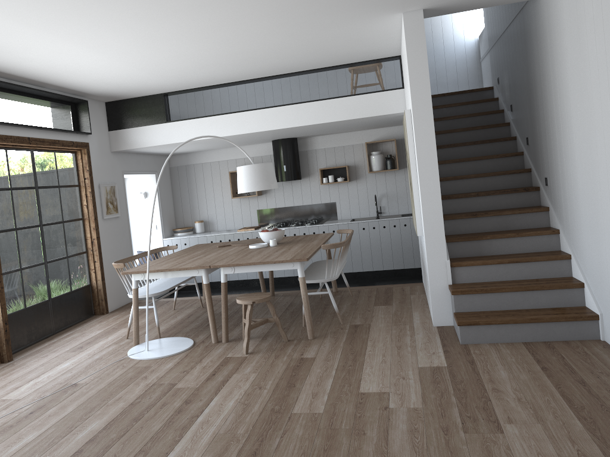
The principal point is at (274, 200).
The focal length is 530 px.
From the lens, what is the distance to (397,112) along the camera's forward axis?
21.2ft

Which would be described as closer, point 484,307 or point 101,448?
point 101,448

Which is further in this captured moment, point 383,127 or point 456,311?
point 383,127

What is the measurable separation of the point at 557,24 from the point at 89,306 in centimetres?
600

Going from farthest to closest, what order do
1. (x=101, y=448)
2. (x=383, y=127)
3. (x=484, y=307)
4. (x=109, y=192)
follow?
(x=383, y=127), (x=109, y=192), (x=484, y=307), (x=101, y=448)

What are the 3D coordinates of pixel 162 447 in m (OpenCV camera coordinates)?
(-0.65, 1.43, 3.04)

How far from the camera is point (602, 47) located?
3.48 metres

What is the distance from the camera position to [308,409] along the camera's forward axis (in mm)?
3344

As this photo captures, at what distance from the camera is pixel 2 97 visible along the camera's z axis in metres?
5.59

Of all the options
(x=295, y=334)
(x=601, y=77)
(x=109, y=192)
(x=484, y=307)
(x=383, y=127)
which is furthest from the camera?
(x=383, y=127)

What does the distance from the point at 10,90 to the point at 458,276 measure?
16.4 feet

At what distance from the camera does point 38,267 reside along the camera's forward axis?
5909 mm

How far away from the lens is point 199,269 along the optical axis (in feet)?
16.6

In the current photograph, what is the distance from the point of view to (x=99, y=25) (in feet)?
13.7

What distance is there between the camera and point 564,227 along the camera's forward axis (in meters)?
4.68

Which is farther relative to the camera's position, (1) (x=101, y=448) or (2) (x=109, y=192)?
(2) (x=109, y=192)

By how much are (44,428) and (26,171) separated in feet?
10.7

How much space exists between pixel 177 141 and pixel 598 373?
542 centimetres

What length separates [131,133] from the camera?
287 inches

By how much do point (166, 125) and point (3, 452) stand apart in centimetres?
472

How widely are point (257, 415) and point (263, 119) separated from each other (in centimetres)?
427

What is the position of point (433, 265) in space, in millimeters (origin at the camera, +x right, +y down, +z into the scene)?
(1443, 586, 4760)

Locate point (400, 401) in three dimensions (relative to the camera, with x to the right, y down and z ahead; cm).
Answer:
(79, 127, 330)
